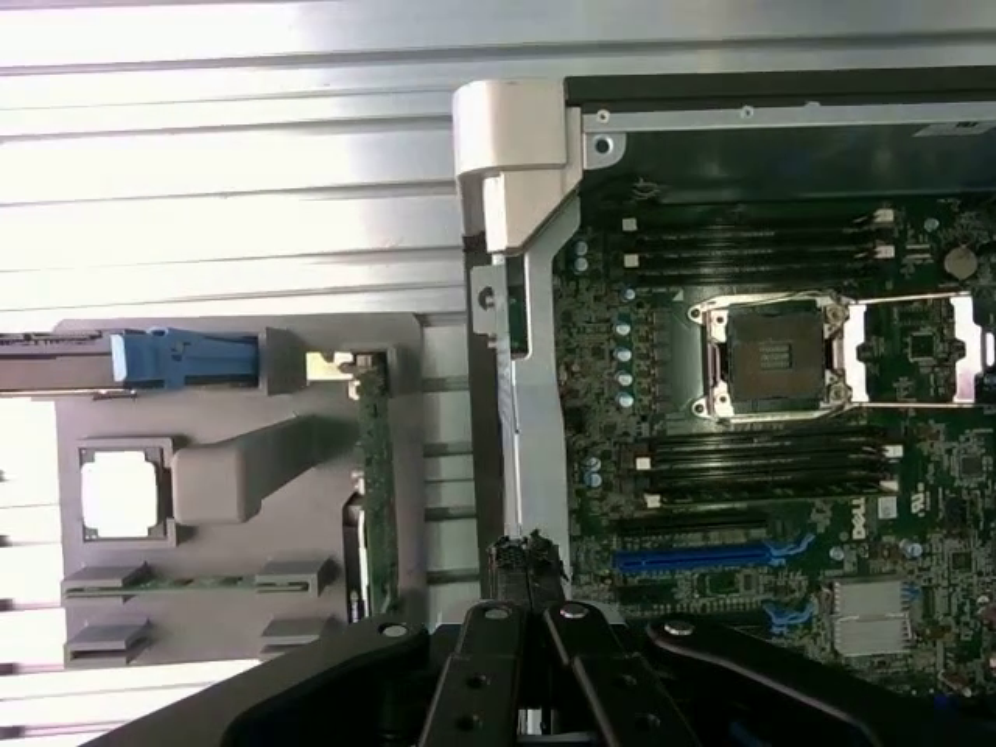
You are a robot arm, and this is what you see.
1. Check whether the square chip located at (x=775, y=357) measures more than 0.04 m from side to side.
Yes
